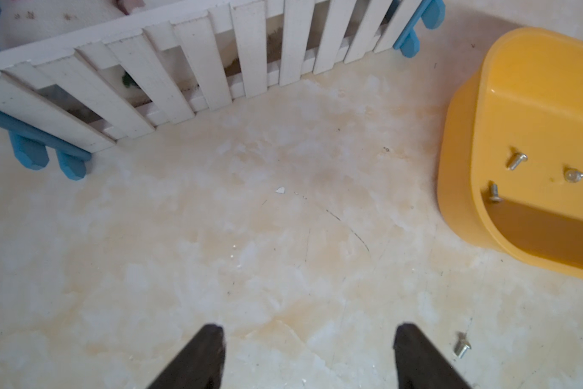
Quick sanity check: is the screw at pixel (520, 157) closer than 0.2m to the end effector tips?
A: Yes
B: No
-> B
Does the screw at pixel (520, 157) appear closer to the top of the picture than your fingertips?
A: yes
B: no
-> A
